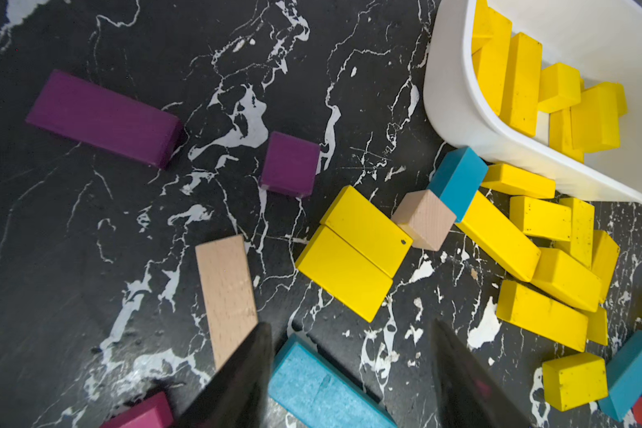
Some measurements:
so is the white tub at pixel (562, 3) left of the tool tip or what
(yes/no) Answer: No
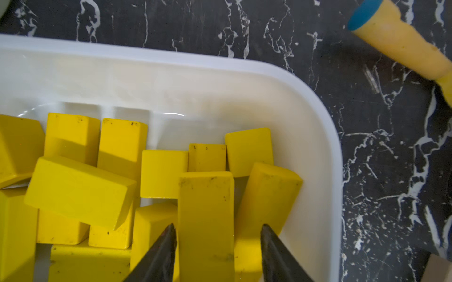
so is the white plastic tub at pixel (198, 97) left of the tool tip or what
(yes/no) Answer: Yes
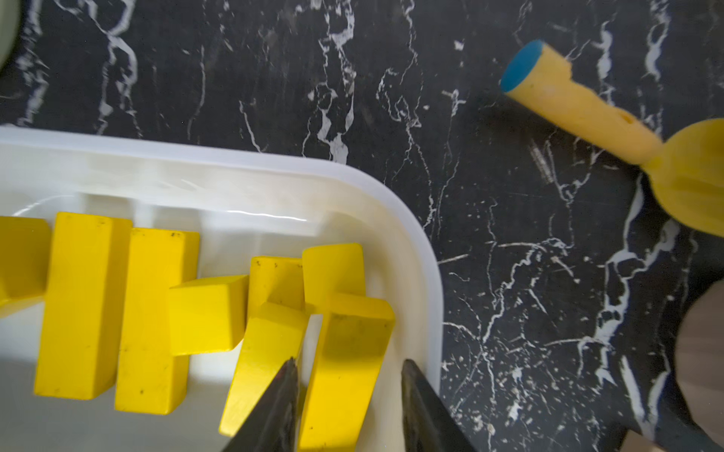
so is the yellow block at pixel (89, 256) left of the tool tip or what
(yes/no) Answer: Yes
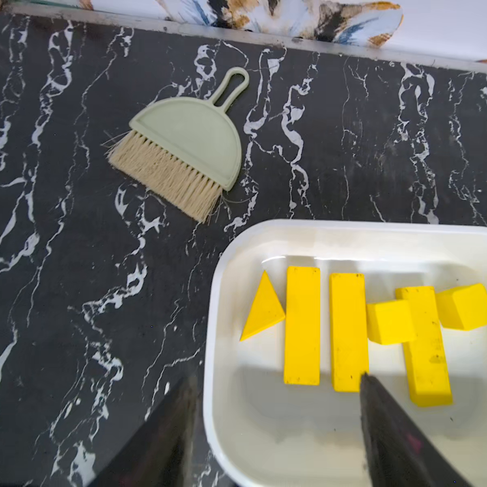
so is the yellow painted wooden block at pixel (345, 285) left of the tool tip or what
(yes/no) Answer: No
